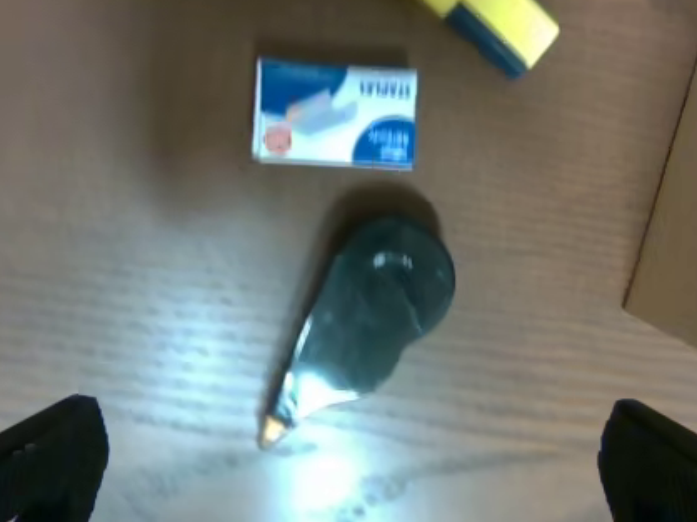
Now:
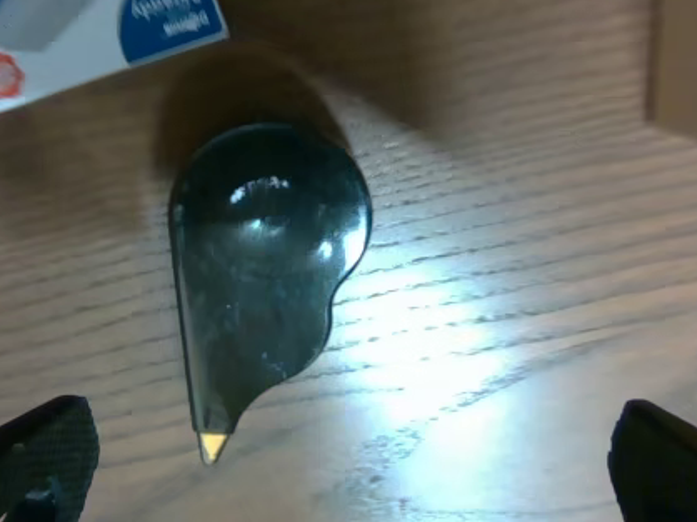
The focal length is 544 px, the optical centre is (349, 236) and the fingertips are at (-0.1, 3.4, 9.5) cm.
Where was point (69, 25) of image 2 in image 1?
[331, 127]
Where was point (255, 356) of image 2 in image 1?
[337, 374]
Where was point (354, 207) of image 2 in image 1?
[443, 296]
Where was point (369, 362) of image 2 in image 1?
[392, 412]
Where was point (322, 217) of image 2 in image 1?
[424, 295]
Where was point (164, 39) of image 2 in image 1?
[377, 156]
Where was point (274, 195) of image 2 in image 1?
[401, 269]
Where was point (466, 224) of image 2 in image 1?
[492, 335]
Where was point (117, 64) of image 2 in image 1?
[345, 159]
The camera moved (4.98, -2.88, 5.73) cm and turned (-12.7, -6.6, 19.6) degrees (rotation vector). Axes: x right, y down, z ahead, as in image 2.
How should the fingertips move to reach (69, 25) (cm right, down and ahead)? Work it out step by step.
Same point in image 1: (331, 127)
Lens distortion: small
With the camera's turn undone = (331, 127) rotated by (12.7, 6.6, -19.6) degrees = (334, -1)
Parallax in x = 334 - 69 = 265 px
Pixels from centre = 334 - 349 = -15 px
Depth = (focal length · move right - pixels from centre · move ahead) / parallax = (544 · 4.98 - (-15) · 5.73) / 265 = (2709.12 - (-85.95)) / 265 = 2795.07 / 265 = 10.5 cm
Right of the camera = (x - centre x) · depth / focal length = (69 - 349) · 10.5 / 544 = -5.4 cm
Down from the camera = (y - centre y) · depth / focal length = (25 - 236) · 10.5 / 544 = -4.1 cm
Offset = (right, down, depth) - fingertips = (-5.4, -4.1, 10.5) - (-0.1, 3.4, 9.5) = (-5.3, -7.5, 1.0) cm
Is that point where the fingertips would close? no
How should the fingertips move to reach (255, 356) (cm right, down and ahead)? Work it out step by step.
Same point in image 1: (337, 374)
Lens distortion: small
With the camera's turn undone = (337, 374) rotated by (12.7, 6.6, -19.6) degrees = (424, 239)
Parallax in x = 424 - 255 = 169 px
Pixels from centre = 424 - 349 = 75 px
Depth = (focal length · move right - pixels from centre · move ahead) / parallax = (544 · 4.98 - 75 · 5.73) / 169 = (2709.12 - 429.75) / 169 = 2279.37 / 169 = 13.5 cm
Right of the camera = (x - centre x) · depth / focal length = (255 - 349) · 13.5 / 544 = -2.3 cm
Down from the camera = (y - centre y) · depth / focal length = (356 - 236) · 13.5 / 544 = 3.0 cm
Offset = (right, down, depth) - fingertips = (-2.3, 3.0, 13.5) - (-0.1, 3.4, 9.5) = (-2.2, -0.4, 4.0) cm
Is that point where the fingertips would close? no
